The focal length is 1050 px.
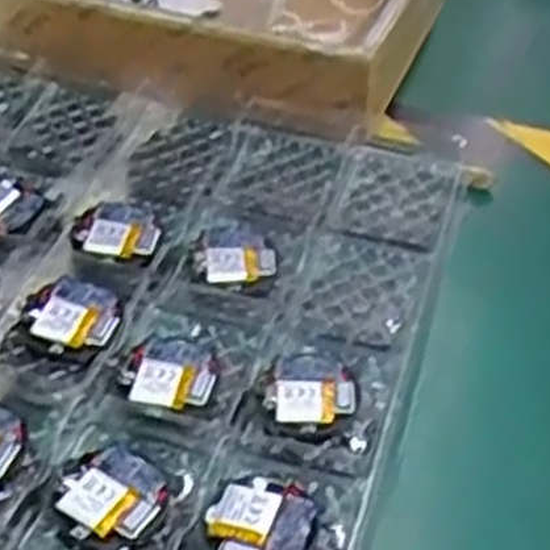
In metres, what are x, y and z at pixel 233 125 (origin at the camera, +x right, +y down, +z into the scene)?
(-0.022, -0.079, 0.562)

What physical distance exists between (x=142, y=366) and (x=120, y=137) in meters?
0.175

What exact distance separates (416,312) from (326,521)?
0.111 metres

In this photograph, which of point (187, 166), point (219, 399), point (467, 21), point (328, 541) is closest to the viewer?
point (328, 541)

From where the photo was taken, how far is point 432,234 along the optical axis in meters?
0.503

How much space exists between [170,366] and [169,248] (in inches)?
2.91

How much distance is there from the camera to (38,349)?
446mm

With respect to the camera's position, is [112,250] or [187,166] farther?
[187,166]

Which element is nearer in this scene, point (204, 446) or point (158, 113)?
point (204, 446)

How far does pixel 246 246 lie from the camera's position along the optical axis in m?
0.490

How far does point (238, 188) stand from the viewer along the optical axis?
529 mm

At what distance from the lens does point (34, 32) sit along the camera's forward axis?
1.981 feet

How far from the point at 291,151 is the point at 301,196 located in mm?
37

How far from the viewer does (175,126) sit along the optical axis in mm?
580

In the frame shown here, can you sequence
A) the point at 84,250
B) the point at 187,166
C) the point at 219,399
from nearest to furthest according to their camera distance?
the point at 219,399 < the point at 84,250 < the point at 187,166

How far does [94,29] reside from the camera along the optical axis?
1.930ft

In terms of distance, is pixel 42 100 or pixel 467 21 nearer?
pixel 42 100

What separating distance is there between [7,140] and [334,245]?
0.591ft

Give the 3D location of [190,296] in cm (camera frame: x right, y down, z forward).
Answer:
(-3.8, 1.0, 47.1)

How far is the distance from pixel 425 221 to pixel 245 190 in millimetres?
91

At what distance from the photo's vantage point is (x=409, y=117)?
2.024 ft

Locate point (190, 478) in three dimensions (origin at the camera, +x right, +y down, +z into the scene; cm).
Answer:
(-3.2, 7.8, 40.5)

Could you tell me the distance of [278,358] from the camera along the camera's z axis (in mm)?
440
